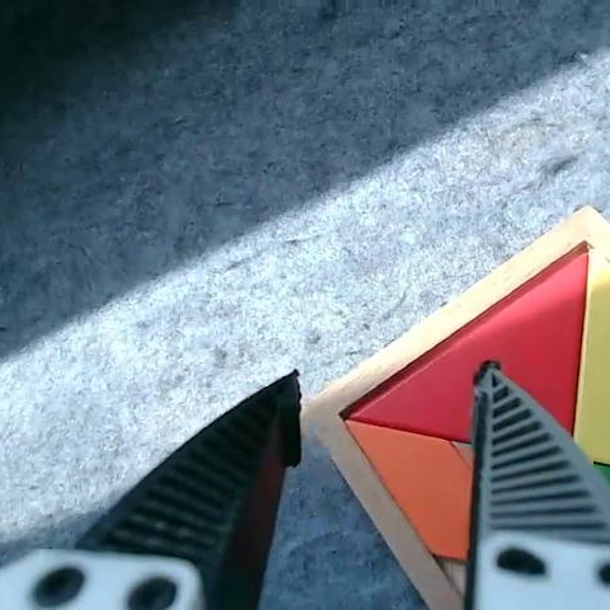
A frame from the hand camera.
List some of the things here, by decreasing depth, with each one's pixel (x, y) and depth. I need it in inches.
1. red triangle block: [535, 333], 7.2 in
2. orange block: [428, 478], 7.1 in

